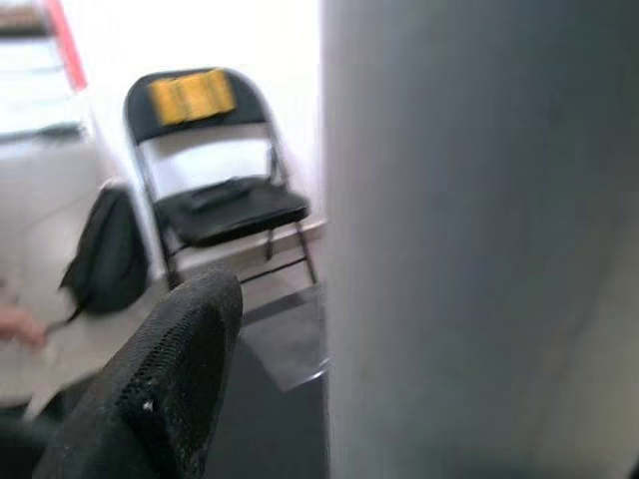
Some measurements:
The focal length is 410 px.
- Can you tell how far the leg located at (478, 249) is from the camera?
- About 0.045 m
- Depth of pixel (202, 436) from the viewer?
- About 0.066 m
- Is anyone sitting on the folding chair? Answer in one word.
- No
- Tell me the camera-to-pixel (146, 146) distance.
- About 1.002 m
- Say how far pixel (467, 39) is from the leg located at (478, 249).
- About 0.025 m
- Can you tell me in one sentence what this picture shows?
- A blurry indoor view shows a black folding chair against a white wall with a dark bag beside it, while a large grey surface and a black mesh-textured object fill much of the foreground.
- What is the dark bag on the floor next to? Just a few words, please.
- A black folding chair
